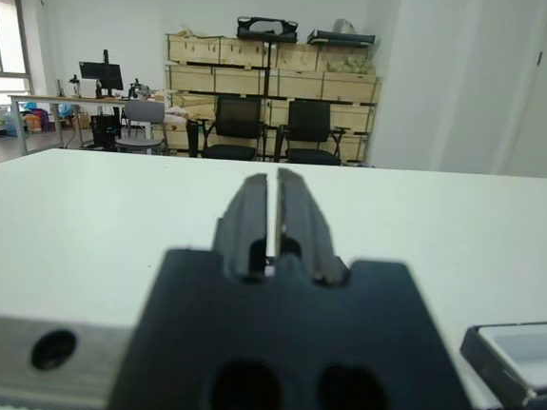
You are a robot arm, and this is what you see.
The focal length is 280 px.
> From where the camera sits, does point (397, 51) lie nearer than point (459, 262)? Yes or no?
no
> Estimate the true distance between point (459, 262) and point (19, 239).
Approximately 1.5 ft.
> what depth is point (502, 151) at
It's roughly 7.4 ft from the lens.
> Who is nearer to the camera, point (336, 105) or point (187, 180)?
The nearer one is point (187, 180).
